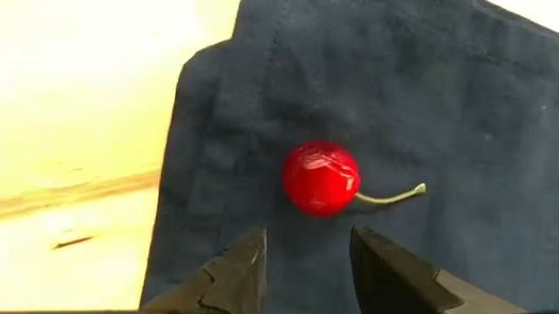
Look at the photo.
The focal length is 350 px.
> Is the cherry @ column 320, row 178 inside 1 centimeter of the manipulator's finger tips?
no
